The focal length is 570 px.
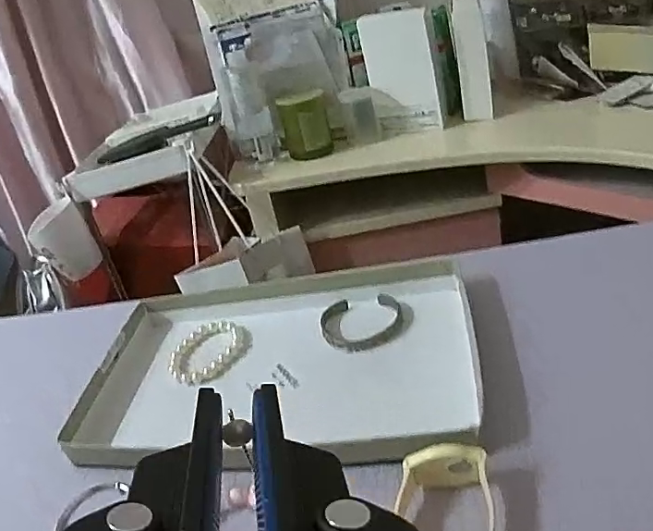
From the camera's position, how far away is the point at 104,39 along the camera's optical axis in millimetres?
1058

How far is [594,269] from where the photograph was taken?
45.9 cm

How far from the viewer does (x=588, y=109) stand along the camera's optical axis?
82.1 cm

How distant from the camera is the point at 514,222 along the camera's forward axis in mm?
901

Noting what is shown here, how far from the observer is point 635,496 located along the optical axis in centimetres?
27.1

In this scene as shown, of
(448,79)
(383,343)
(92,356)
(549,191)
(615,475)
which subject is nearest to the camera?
(615,475)

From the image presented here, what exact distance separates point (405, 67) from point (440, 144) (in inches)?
5.09

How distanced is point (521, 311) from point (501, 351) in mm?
50

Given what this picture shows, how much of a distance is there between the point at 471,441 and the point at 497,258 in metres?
0.228

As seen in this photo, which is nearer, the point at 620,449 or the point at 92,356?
the point at 620,449

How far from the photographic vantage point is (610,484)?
0.933 ft

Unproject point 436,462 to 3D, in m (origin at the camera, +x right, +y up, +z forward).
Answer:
(0.062, -0.105, 0.293)

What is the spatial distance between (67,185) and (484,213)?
63.9 centimetres

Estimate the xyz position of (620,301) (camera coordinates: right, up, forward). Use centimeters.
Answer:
(23.8, -2.8, 41.5)

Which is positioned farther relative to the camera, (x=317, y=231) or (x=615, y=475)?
(x=317, y=231)

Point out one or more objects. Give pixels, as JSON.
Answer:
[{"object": "small metal stud earring", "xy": [236, 431]}]

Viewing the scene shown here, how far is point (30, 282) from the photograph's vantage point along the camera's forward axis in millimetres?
967

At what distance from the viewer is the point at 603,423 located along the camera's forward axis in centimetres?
32.3
